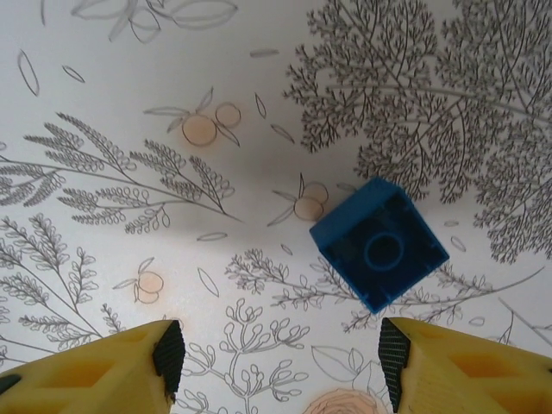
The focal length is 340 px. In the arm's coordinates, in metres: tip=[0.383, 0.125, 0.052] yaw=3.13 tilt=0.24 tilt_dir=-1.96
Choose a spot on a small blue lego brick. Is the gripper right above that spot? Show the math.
Small blue lego brick: pixel (374, 239)
Spot straight below the gripper: (272, 276)
Error right in the picture ≈ 0.032 m
Error up in the picture ≈ 0.020 m
Picture right, in the arm's axes = (cos(yaw), sin(yaw)) = (cos(3.13), sin(3.13)) = (-1.000, 0.012)
Picture up, in the arm's axes = (-sin(yaw), cos(yaw)) = (-0.012, -1.000)
Move = error right · picture right + error up · picture up = 0.032 · (-1.000, 0.012) + 0.020 · (-0.012, -1.000) = (-0.032, -0.020) m
Goal = tip + move = (0.383, 0.125) + (-0.032, -0.020) = (0.351, 0.105) m
Distance to move = √((-0.032)² + (-0.020)²) = 0.038 m
Lined up (within 0.02 m)? 0.038 ≥ 0.02, so no
